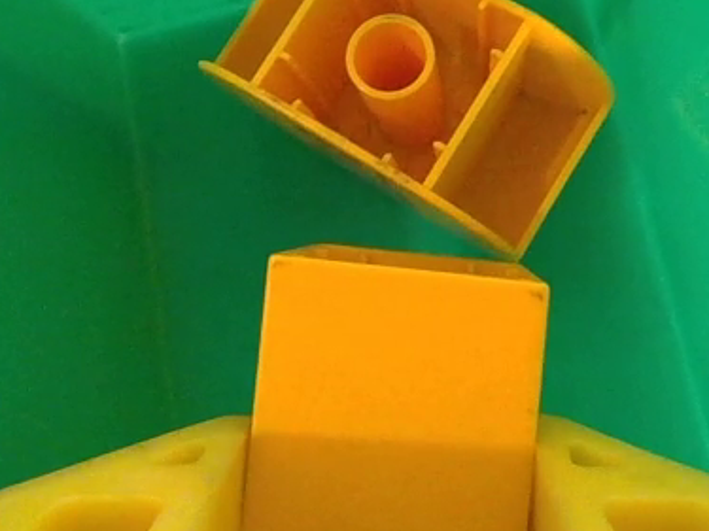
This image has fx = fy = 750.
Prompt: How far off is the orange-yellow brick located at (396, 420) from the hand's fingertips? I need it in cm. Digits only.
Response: 1.6

